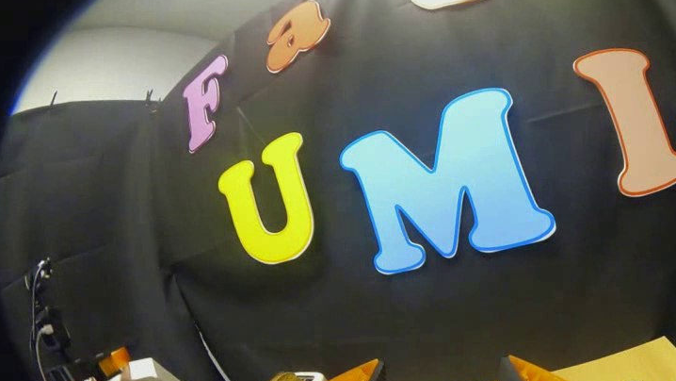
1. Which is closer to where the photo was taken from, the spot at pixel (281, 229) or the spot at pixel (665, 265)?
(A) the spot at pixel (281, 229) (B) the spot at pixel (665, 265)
(B) the spot at pixel (665, 265)
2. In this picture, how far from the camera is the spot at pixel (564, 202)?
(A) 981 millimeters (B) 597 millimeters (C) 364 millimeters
(C) 364 millimeters
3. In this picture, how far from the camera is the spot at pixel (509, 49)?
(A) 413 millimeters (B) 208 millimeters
(A) 413 millimeters
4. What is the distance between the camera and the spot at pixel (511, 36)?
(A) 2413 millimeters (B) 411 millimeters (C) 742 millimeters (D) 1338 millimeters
(B) 411 millimeters
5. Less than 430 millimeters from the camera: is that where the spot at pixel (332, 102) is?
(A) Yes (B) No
(B) No
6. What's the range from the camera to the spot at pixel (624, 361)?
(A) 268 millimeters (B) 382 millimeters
(A) 268 millimeters
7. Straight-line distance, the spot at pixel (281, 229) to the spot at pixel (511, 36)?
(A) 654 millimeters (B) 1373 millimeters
(A) 654 millimeters
